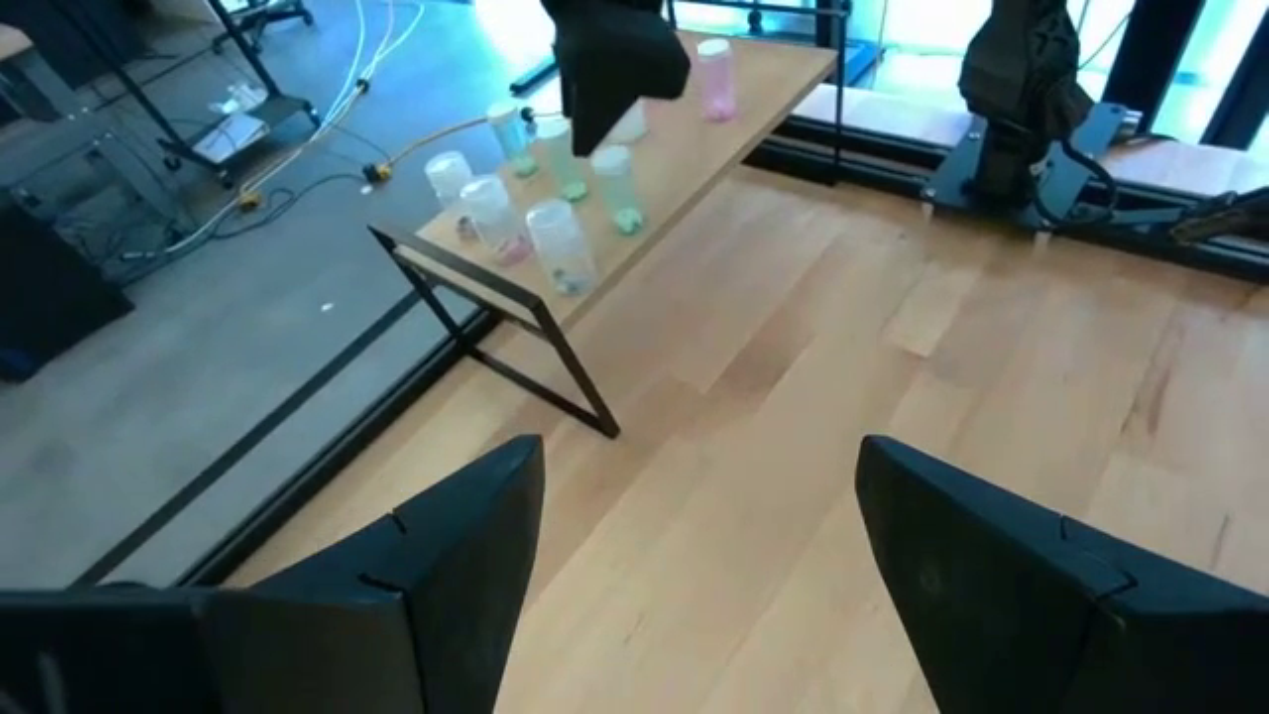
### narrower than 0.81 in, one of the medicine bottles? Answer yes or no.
No.

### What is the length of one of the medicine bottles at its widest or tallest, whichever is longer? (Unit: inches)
It's 2.7 in long.

